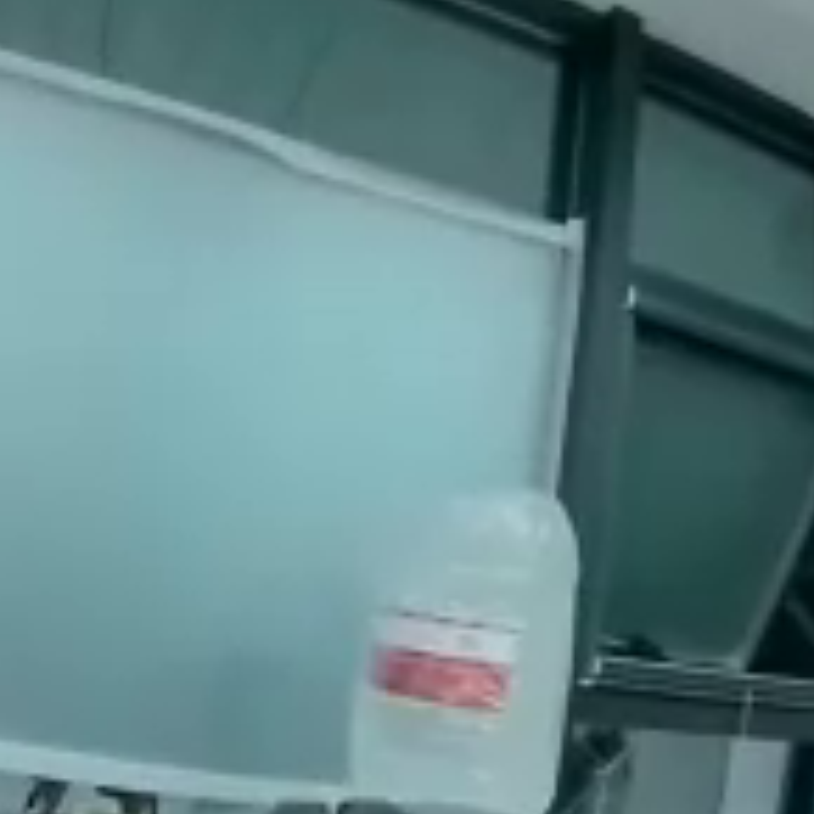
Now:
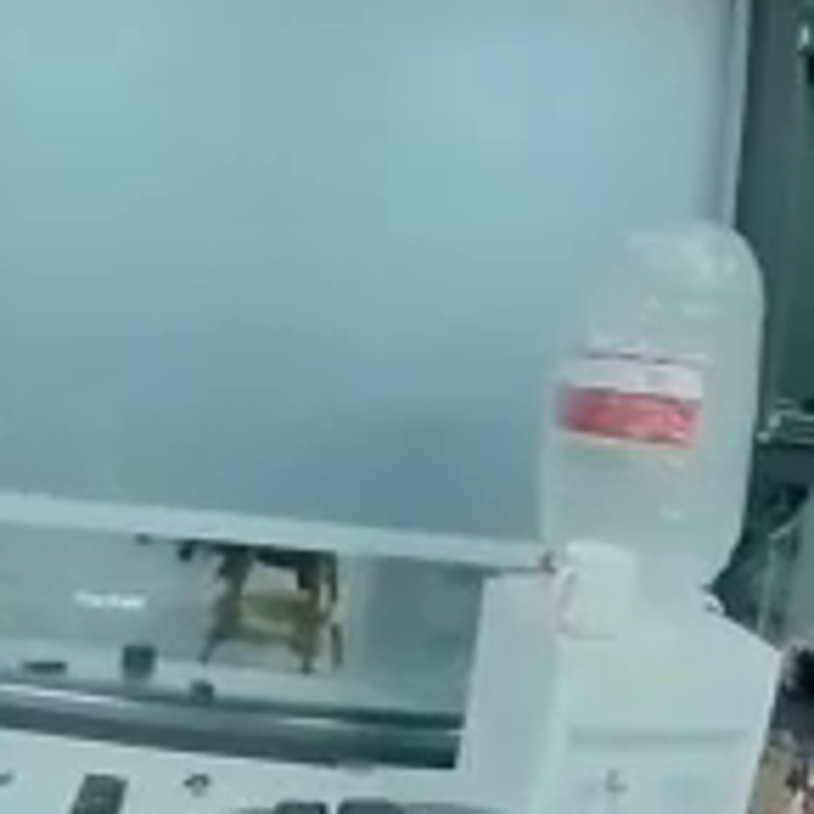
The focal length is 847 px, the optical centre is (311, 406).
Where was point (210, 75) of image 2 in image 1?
[57, 296]
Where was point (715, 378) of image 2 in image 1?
[528, 642]
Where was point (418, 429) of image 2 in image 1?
[237, 667]
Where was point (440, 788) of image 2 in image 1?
out of view
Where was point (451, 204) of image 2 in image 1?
[285, 444]
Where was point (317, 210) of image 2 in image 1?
[150, 440]
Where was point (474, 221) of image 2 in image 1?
[306, 462]
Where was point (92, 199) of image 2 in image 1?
out of view
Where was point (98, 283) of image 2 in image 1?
out of view
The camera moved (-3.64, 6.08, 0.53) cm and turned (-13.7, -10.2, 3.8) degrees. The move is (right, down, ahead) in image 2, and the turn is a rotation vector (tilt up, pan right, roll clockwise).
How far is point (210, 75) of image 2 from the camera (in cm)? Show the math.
In image 1: (57, 296)
Lens distortion: too large to triangulate
Estimated depth ~ 143.1 cm
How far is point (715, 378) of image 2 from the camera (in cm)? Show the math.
In image 1: (528, 642)
Lens distortion: too large to triangulate
Estimated depth ~ 93.9 cm
